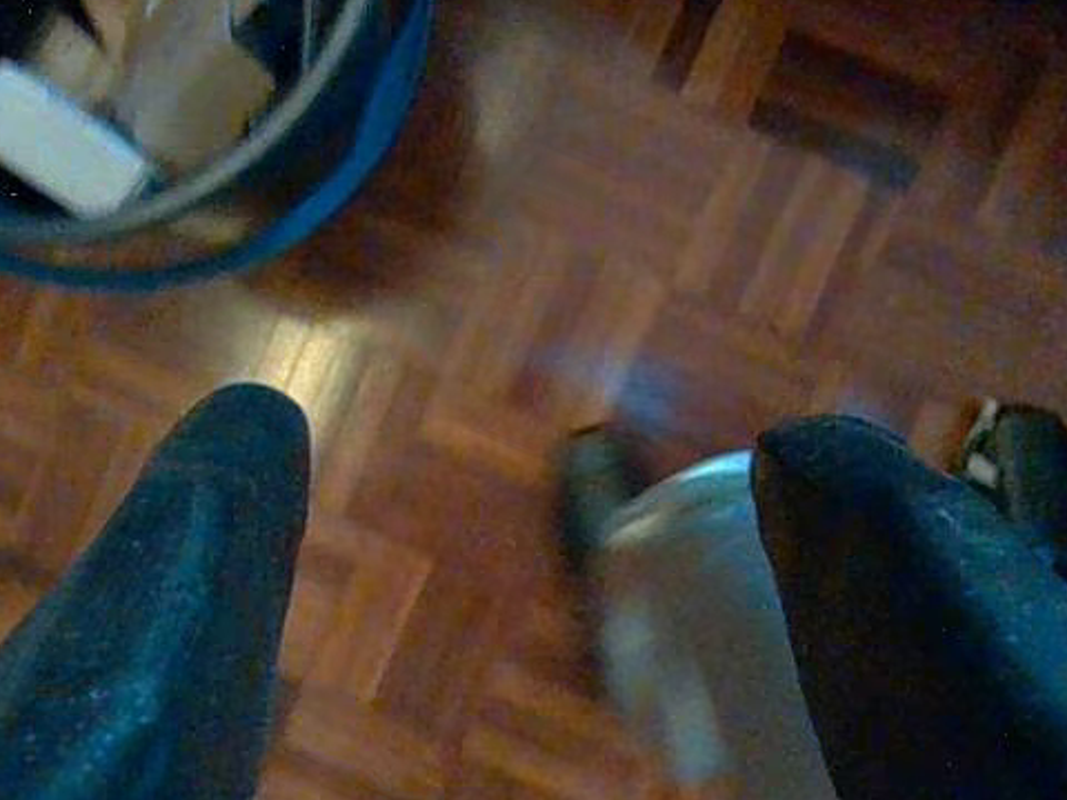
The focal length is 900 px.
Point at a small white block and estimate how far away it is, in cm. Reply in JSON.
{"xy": [21, 123], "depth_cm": 43.3}
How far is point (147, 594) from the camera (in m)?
0.062
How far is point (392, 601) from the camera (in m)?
0.654
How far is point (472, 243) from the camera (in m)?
0.634
